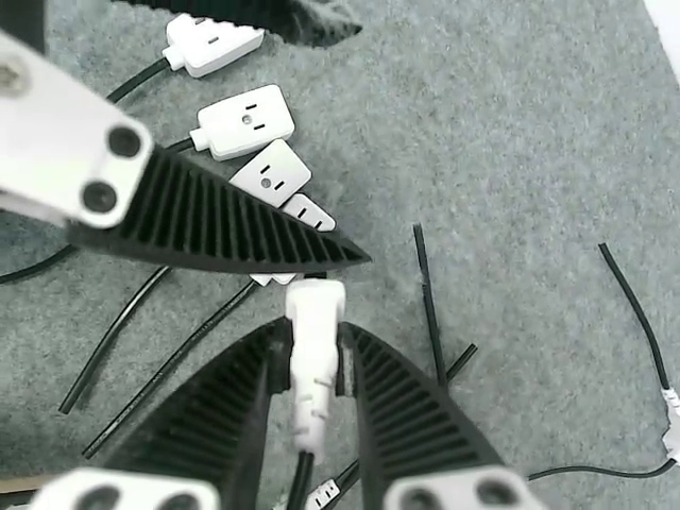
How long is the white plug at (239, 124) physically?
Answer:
0.058 metres
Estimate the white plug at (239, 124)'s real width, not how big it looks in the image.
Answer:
0.034 metres
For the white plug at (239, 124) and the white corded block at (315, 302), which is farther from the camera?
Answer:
the white plug
